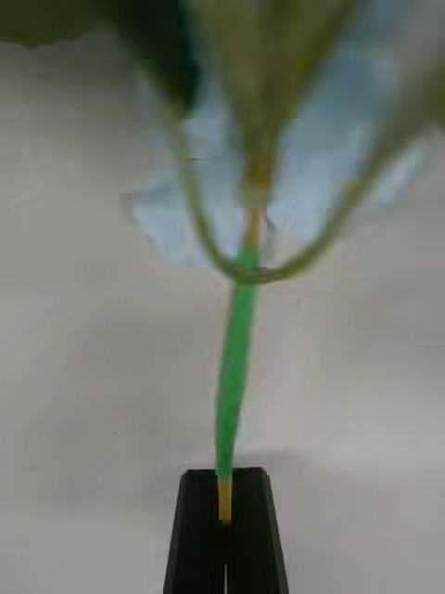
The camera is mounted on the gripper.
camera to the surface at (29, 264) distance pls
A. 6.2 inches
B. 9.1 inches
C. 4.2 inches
C
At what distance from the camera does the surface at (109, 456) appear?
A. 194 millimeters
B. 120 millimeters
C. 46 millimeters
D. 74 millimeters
B
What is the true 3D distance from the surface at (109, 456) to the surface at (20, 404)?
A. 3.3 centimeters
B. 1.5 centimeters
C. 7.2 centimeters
A
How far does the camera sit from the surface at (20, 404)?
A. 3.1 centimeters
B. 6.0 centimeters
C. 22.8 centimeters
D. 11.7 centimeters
D
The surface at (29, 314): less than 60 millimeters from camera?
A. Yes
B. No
B
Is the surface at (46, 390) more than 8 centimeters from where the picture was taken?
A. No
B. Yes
B
